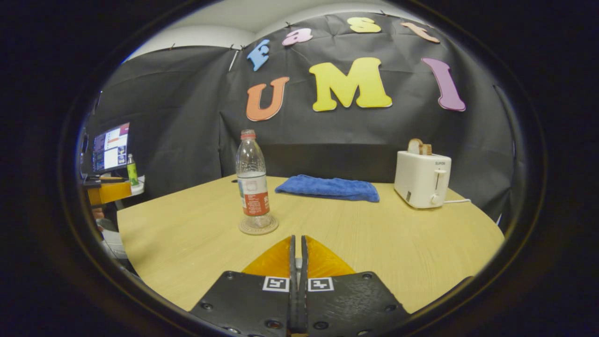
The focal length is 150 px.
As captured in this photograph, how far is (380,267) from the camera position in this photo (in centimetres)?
15.5

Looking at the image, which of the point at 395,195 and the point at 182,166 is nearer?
the point at 395,195

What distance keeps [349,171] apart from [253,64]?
1126 mm

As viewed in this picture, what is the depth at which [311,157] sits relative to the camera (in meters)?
0.684

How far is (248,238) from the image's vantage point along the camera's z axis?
0.256 meters

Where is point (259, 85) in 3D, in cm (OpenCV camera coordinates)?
(-28.3, -66.0, 80.2)

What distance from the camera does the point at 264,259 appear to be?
92 mm

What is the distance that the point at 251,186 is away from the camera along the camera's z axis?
0.879 feet

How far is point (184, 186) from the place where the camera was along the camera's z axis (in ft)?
2.816

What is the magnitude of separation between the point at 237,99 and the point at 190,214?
952 mm

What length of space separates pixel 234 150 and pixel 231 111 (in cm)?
33.9

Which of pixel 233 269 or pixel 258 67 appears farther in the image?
pixel 258 67

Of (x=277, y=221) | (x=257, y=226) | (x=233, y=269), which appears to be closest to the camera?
(x=233, y=269)

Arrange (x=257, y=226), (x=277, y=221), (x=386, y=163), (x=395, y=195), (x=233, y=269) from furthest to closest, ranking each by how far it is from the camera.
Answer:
(x=386, y=163), (x=395, y=195), (x=277, y=221), (x=257, y=226), (x=233, y=269)

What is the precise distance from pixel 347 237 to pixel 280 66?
104.0cm

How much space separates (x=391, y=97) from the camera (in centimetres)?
45.1

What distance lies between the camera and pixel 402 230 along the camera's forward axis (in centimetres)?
24.1

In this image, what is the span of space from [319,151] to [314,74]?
468 mm

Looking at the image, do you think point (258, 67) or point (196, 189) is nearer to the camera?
point (196, 189)

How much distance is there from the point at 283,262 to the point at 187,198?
0.583 metres

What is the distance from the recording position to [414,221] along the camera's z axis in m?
0.262

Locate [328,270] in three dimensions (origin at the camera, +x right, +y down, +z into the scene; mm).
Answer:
(17, 73, 78)

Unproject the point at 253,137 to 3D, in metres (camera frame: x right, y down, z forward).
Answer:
(-0.097, -0.081, 0.280)
